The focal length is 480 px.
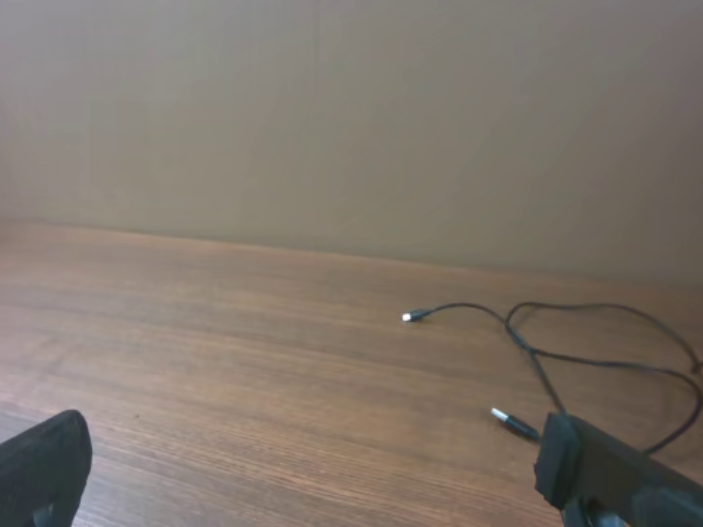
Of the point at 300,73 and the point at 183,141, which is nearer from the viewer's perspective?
the point at 300,73

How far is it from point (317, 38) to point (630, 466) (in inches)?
23.07

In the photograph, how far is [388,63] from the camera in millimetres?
562

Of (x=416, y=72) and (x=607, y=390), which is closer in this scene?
(x=607, y=390)

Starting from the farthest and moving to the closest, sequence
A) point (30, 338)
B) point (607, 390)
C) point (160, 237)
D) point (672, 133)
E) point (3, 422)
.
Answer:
1. point (160, 237)
2. point (672, 133)
3. point (30, 338)
4. point (607, 390)
5. point (3, 422)

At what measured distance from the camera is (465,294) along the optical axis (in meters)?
0.56

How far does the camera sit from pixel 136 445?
34.0cm

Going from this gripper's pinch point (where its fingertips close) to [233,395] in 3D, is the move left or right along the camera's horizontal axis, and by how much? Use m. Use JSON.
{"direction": "left", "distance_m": 0.093}

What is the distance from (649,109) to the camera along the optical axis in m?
0.52

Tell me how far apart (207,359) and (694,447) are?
0.39m

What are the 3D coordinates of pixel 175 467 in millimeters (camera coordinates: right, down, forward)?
(-123, 142, 322)

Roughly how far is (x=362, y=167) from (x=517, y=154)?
0.617 ft

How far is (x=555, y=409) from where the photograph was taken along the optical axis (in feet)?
1.26

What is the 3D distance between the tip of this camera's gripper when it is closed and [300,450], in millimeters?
267

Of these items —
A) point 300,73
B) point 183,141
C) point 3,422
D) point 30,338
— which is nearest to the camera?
point 3,422

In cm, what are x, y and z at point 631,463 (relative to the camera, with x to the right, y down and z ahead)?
(4.2, 3.0, 7.4)

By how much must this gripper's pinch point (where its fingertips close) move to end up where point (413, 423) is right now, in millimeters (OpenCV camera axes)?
(53, 88, 271)

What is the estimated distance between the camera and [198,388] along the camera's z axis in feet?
1.31

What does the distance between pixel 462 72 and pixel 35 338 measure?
544 millimetres

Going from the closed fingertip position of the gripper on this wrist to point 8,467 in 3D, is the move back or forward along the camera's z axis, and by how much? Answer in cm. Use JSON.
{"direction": "back", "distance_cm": 2.8}

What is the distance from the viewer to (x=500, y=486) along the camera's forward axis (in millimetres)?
316

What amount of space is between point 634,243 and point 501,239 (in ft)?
0.49

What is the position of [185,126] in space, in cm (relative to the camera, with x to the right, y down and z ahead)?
(-23.6, -19.4, 65.8)

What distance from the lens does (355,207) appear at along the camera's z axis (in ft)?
2.12

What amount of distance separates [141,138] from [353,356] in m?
0.48

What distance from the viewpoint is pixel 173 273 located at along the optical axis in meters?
0.61
